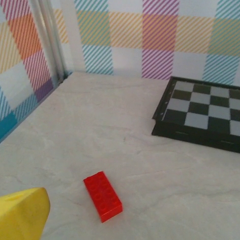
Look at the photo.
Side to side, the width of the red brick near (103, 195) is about 31 mm.
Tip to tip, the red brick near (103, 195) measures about 64 mm.
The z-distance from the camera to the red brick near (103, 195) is 267 mm.
